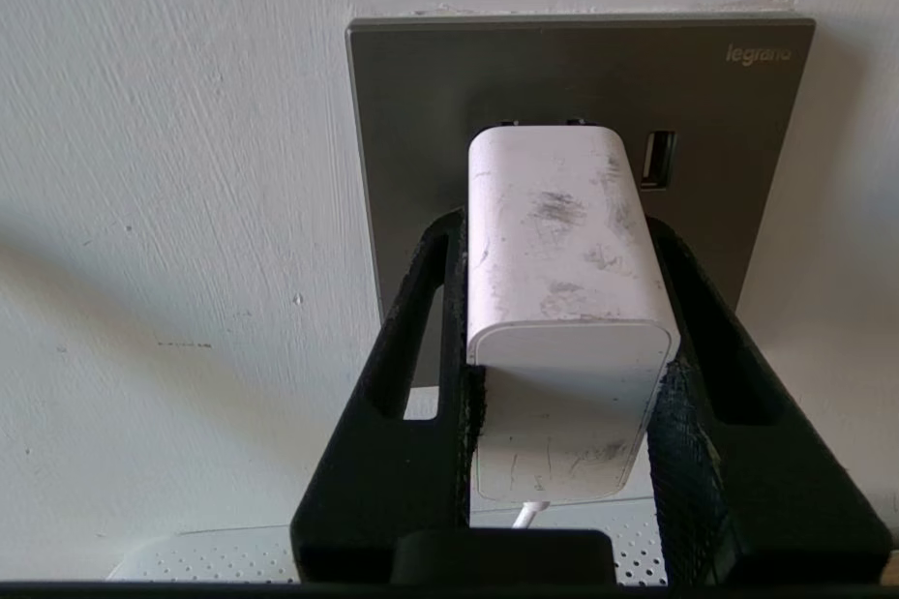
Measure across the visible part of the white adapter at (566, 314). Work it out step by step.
Actual span ≈ 2.9 cm
Endpoints: (467, 314), (673, 314)
Span in the image = 673 − 467 = 206 px
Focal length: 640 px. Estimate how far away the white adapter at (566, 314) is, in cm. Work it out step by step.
Distance = focal length × actual span ÷ span in the image = 640 × 2.9 ÷ 206 = 9.0 cm
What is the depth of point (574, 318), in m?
0.088
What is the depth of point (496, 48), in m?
0.117
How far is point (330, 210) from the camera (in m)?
0.141
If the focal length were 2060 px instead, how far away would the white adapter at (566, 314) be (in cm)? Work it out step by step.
Distance = focal length × actual span ÷ span in the image = 2060 × 2.9 ÷ 206 = 29.0 cm
